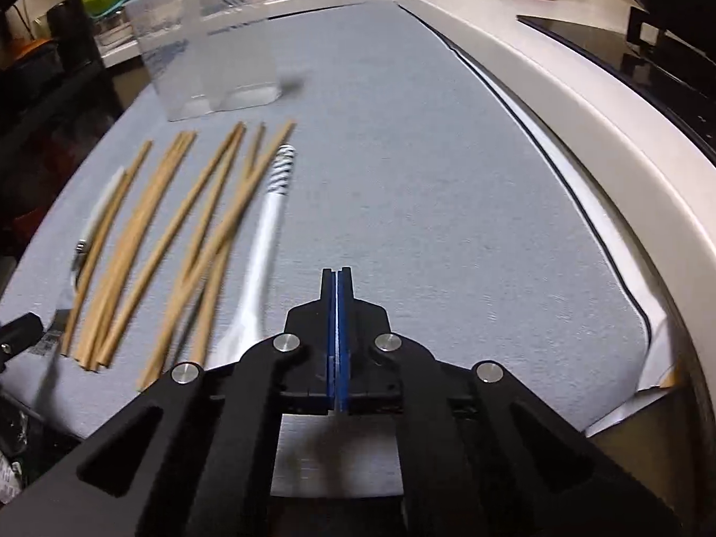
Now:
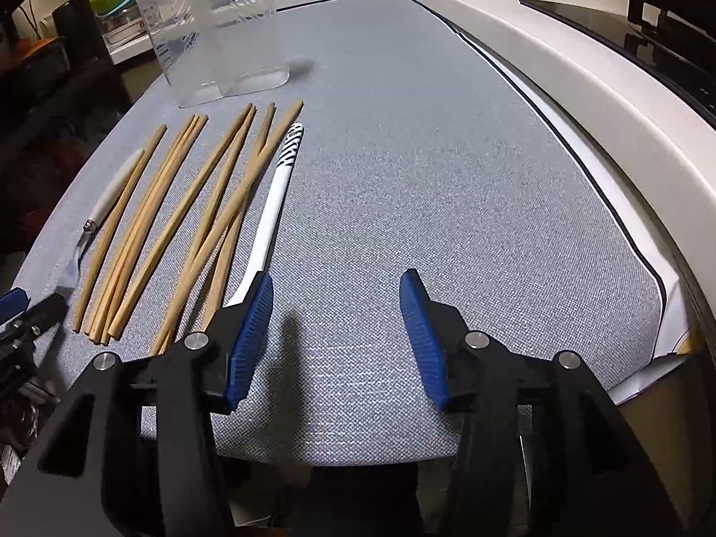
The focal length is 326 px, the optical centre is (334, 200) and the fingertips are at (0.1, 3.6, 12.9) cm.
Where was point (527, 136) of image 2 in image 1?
[521, 166]
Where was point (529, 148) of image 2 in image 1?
[522, 179]
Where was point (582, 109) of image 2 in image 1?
[577, 140]
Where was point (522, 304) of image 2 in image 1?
[508, 347]
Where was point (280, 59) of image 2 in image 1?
[272, 73]
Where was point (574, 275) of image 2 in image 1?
[561, 317]
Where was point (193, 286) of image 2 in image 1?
[181, 317]
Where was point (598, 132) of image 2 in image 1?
[591, 162]
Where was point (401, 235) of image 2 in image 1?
[390, 273]
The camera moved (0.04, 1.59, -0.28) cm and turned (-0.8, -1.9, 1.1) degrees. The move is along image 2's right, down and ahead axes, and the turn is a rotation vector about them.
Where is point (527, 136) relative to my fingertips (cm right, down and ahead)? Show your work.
In image 1: (521, 166)
Lens distortion: too large to triangulate
Depth by eye ≈ 20.0 cm
Right of the camera ≈ 13.8 cm
Down from the camera ≈ -4.5 cm
Offset = (right, down, depth) - fingertips = (13.8, -4.5, 20.0) - (0.1, 3.6, 12.9) = (13.7, -8.1, 7.1) cm
Between the fingers? no
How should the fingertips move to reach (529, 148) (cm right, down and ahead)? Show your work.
In image 1: (522, 179)
Lens distortion: too large to triangulate
Depth by eye ≈ 19.0 cm
Right of the camera ≈ 13.2 cm
Down from the camera ≈ -3.5 cm
Offset = (right, down, depth) - fingertips = (13.2, -3.5, 19.0) - (0.1, 3.6, 12.9) = (13.1, -7.1, 6.1) cm
Between the fingers? no
